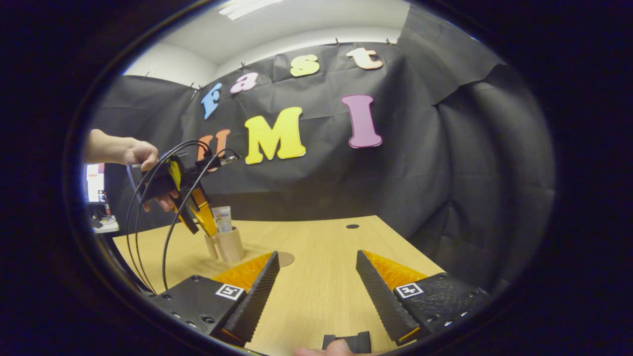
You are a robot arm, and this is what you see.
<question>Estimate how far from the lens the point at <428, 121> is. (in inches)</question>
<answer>~23.3 inches</answer>
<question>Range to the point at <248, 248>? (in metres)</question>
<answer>~0.441 metres</answer>
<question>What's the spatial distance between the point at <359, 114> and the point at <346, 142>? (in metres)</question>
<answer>~0.173 metres</answer>
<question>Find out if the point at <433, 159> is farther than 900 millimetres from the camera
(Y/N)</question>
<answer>N</answer>
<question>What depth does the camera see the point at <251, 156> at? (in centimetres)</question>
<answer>~83.3 centimetres</answer>
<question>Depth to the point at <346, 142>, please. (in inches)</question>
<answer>~27.8 inches</answer>
